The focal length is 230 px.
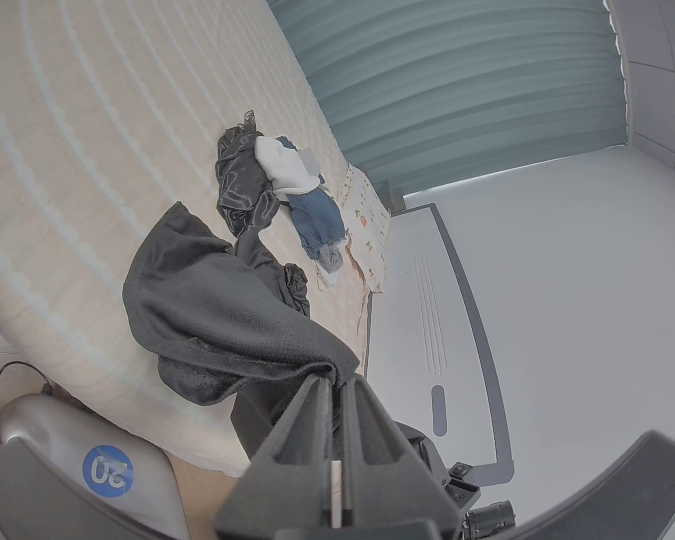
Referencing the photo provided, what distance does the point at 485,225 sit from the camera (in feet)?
3.560

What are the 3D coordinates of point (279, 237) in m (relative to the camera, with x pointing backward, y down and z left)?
(-0.531, -0.078, 0.138)

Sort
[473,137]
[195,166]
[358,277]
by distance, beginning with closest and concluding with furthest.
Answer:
[195,166]
[358,277]
[473,137]

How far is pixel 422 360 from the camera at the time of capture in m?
0.724

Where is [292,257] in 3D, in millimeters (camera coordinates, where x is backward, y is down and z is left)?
(-567, -32, 112)

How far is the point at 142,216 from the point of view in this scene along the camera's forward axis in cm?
23.8

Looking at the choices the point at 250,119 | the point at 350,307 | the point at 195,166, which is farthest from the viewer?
the point at 350,307

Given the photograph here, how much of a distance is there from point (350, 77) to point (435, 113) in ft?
2.045

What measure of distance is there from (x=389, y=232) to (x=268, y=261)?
3.476 feet

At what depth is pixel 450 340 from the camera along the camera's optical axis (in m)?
0.732

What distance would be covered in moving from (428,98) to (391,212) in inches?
33.02

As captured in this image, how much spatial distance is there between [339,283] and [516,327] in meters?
0.648

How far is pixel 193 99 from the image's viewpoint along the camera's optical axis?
1.059 feet

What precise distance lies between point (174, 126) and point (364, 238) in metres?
0.770

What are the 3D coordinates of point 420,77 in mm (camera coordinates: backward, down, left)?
(-1135, -1240, -546)

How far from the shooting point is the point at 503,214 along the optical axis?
3.561 feet

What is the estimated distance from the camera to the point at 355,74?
1185 mm

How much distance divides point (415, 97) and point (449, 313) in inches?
54.38

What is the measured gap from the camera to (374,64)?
1.125 m

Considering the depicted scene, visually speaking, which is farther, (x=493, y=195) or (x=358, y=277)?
(x=493, y=195)

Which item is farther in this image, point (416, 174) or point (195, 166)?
point (416, 174)

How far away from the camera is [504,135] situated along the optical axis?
126.3cm

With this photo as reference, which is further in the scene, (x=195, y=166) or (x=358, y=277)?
(x=358, y=277)
